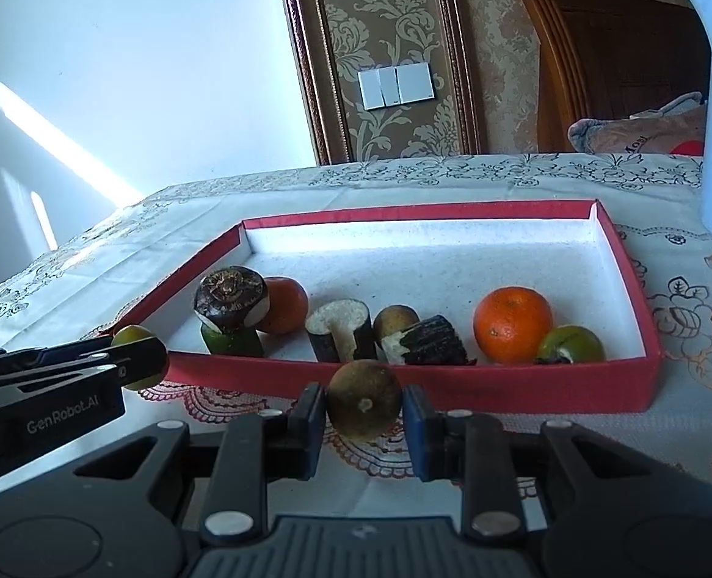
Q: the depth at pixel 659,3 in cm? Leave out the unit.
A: 110.1
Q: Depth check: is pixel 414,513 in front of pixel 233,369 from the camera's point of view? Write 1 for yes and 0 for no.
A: 1
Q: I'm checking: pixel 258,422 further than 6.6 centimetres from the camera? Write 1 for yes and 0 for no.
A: 1
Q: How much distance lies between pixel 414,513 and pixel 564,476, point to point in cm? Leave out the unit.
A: 11.3
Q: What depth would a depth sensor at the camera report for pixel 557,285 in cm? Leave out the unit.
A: 28.0
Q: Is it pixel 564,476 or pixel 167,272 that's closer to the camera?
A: pixel 564,476
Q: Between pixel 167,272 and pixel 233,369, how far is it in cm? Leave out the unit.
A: 25.6
